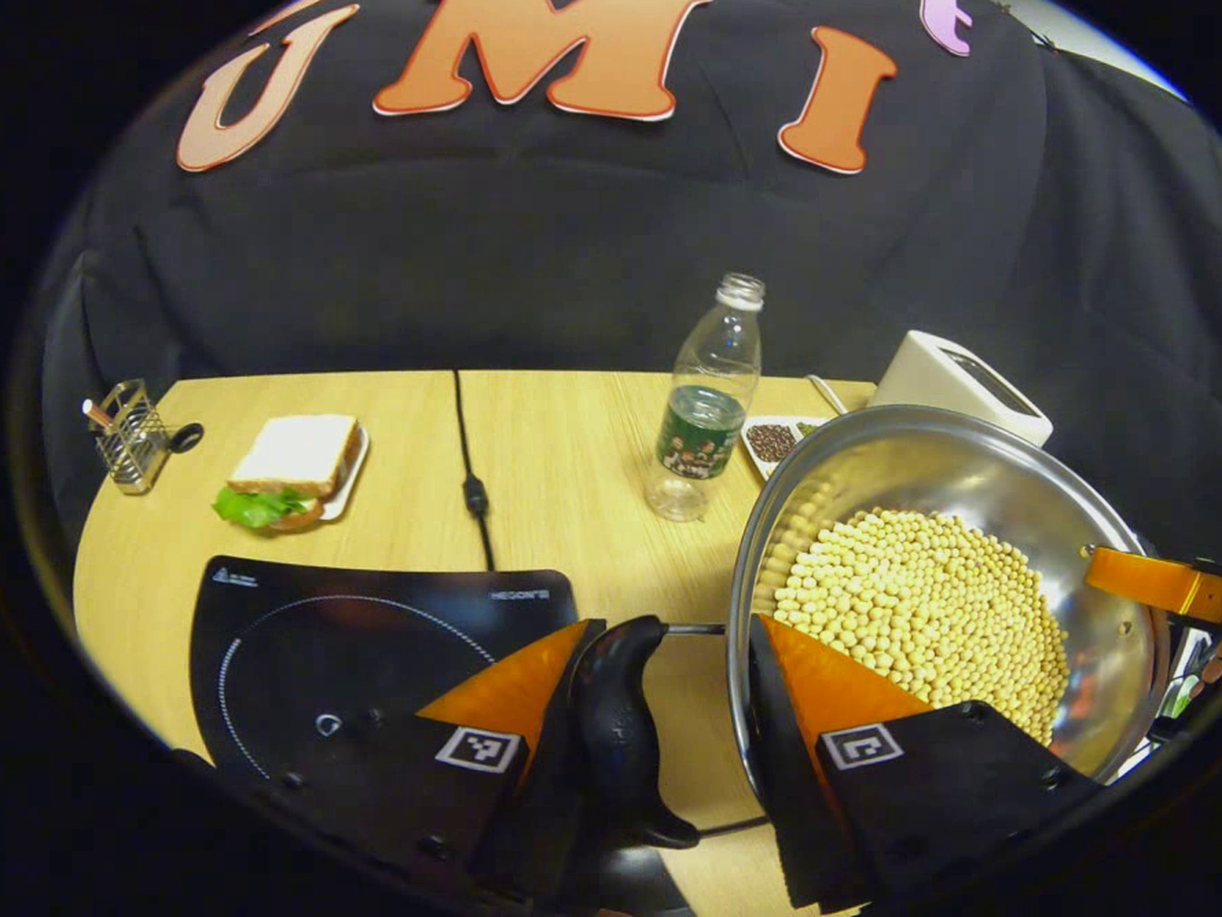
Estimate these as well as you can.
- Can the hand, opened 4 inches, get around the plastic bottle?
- yep
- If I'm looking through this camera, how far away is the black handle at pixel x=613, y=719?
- 3.2 inches
